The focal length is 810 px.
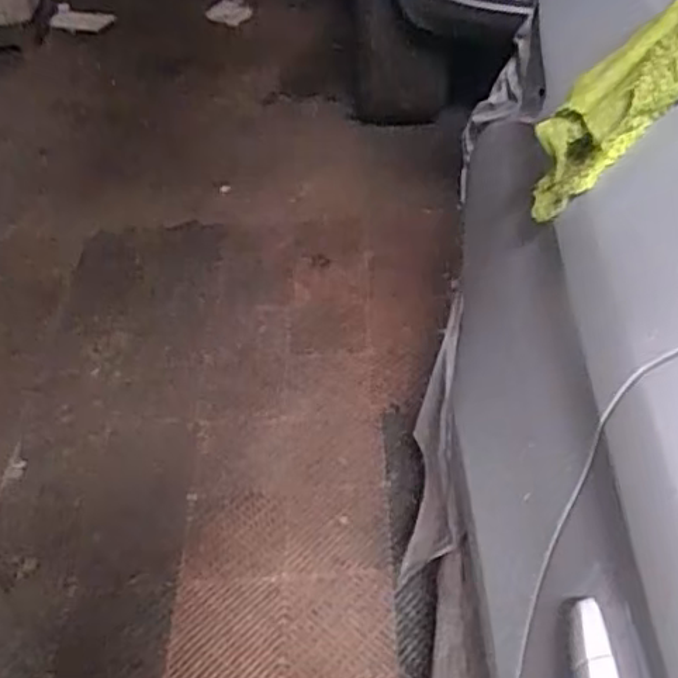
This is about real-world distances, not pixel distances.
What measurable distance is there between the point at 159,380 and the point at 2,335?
16.59 inches

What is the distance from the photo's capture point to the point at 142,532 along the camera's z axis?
157.8 cm

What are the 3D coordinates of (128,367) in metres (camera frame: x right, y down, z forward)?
(-0.491, 0.068, 1.951)

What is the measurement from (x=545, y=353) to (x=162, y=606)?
0.956m

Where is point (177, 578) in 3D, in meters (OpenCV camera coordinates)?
(-0.294, 0.440, 1.519)

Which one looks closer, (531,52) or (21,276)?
(531,52)

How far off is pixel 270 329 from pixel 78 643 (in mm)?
862

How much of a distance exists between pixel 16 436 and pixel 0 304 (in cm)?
41.0

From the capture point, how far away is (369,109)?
259.9 centimetres

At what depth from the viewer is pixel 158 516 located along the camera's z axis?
1.601 meters

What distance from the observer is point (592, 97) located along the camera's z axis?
63.9 cm

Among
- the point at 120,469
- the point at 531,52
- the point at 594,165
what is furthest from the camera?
the point at 120,469

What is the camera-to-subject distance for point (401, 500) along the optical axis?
1.649 metres

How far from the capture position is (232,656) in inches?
56.70

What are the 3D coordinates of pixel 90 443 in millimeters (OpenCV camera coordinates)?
(-527, 223, 1780)

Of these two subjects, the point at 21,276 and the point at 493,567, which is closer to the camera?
the point at 493,567

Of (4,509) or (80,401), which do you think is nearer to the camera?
(4,509)

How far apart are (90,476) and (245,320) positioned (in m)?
0.584

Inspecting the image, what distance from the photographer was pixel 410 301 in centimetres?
203.4

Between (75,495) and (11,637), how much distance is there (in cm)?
28.3

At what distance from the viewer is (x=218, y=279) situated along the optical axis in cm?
213.4

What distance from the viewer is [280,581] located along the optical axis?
153.6cm

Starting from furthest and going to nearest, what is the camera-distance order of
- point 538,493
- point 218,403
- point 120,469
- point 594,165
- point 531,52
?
point 218,403 → point 120,469 → point 531,52 → point 538,493 → point 594,165
